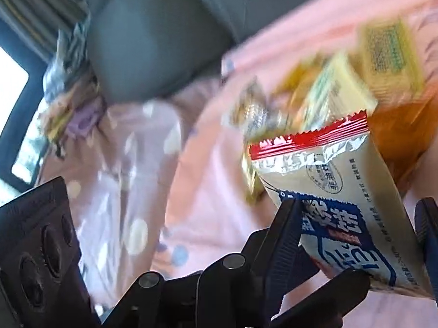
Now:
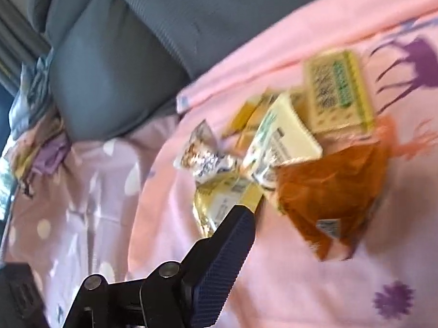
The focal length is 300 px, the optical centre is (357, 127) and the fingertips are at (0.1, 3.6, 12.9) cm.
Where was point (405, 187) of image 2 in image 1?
out of view
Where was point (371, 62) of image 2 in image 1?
[421, 32]
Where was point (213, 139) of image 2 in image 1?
[264, 97]
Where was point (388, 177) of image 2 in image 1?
[437, 134]
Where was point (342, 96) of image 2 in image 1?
[395, 59]
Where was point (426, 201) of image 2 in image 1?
out of view
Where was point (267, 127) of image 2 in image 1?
[323, 84]
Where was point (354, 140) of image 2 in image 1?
[406, 99]
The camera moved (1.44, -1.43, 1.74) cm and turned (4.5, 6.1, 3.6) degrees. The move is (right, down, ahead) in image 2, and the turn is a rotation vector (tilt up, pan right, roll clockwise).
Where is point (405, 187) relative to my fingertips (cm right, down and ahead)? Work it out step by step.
Same point in image 1: out of view, so can't triangulate
Depth ≈ 19.7 cm
Right of the camera ≈ 3.3 cm
Down from the camera ≈ 4.1 cm
From the fingertips = (right, down, depth) - fingertips = (3.3, 4.1, 19.7) - (0.1, 3.6, 12.9) = (3.2, 0.5, 6.8) cm
Would closing now pinch that exact spot? no
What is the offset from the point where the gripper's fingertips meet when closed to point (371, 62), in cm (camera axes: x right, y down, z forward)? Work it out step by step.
Same point in image 1: (421, 32)
Lens distortion: too large to triangulate
Depth ≈ 28.6 cm
Right of the camera = (x - centre x) × depth / focal length = (371 - 357) × 28.6 / 300 = 1.3 cm
Down from the camera = (y - centre y) × depth / focal length = (62 - 127) × 28.6 / 300 = -6.2 cm
From the fingertips = (right, down, depth) - fingertips = (1.3, -6.2, 28.6) - (0.1, 3.6, 12.9) = (1.2, -9.8, 15.7) cm
Would closing now pinch that exact spot? no
